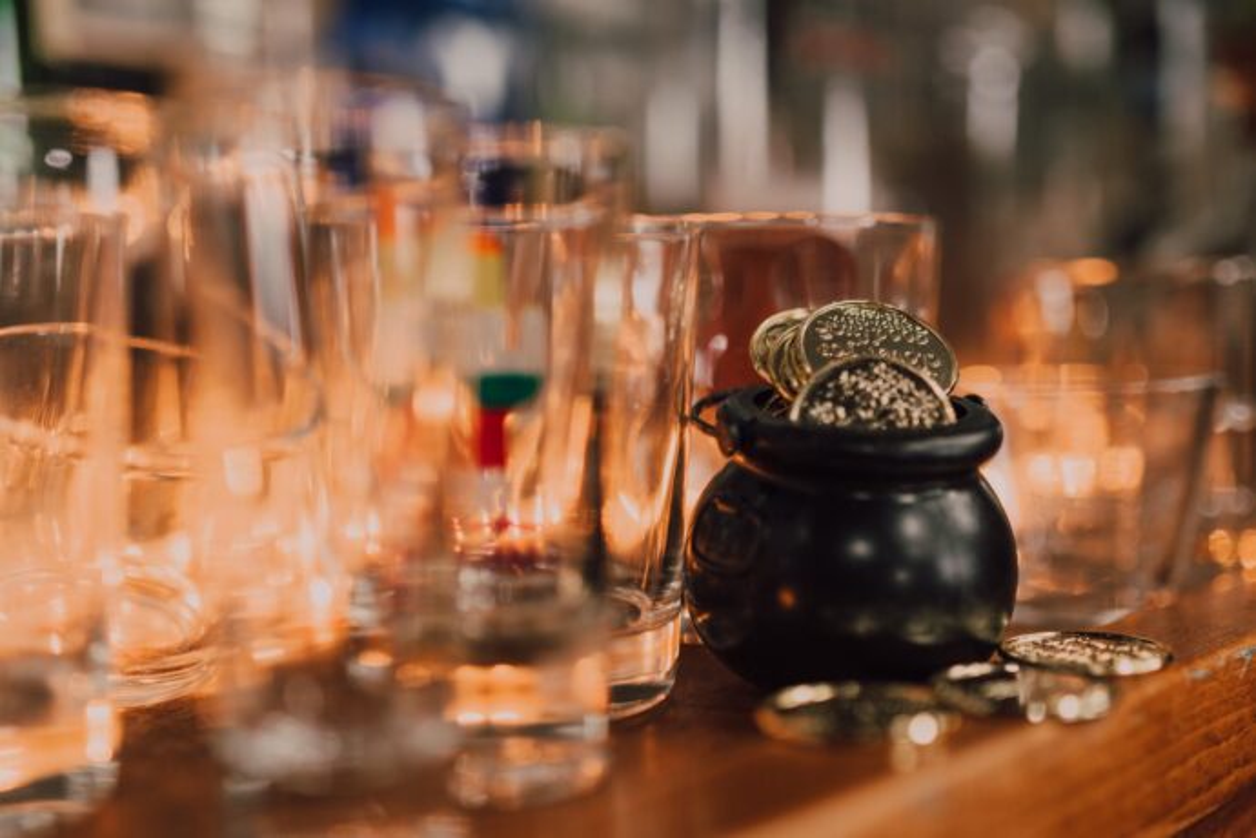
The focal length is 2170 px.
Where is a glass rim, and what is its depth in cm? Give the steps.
Location: (810, 221)
Opposite edges: (679, 217), (936, 221)
Size in the image = √((936 − 679)² + (221 − 217)²) = 257 px
Real size ≈ 6.0 cm
Depth = focal length × real size / size in the image = 2170 × 6.0 / 257 = 50.7 cm
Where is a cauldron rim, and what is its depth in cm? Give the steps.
Location: (856, 445)
Opposite edges: (718, 434), (998, 449)
Size in the image = √((998 − 718)² + (449 − 434)²) = 280 px
Real size ≈ 5.4 cm
Depth = focal length × real size / size in the image = 2170 × 5.4 / 280 = 41.9 cm
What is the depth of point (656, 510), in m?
0.43
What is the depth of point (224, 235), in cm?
40.7
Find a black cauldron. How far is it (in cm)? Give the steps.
Location: (849, 547)
Opposite edges: (688, 543), (1012, 551)
Size in the image = √((1012 − 688)² + (551 − 543)²) = 324 px
Real size ≈ 6.3 cm
Depth = focal length × real size / size in the image = 2170 × 6.3 / 324 = 42.2 cm
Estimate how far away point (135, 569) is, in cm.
45.8
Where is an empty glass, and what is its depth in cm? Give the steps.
Location: (643, 450)
Opposite edges: (639, 709), (647, 217)
Size in the image = √((647 − 639)² + (709 − 217)²) = 492 px
Real size ≈ 9.6 cm
Depth = focal length × real size / size in the image = 2170 × 9.6 / 492 = 42.3 cm
